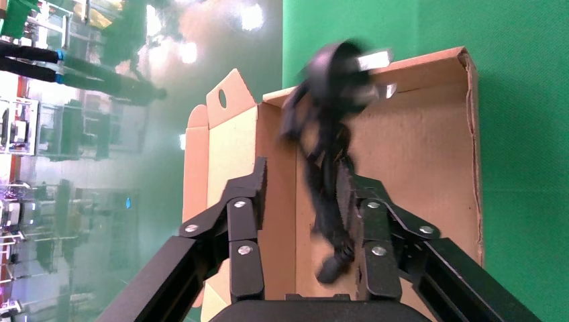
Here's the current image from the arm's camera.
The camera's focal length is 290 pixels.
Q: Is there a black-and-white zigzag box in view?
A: no
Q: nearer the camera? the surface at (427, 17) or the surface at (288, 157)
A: the surface at (427, 17)
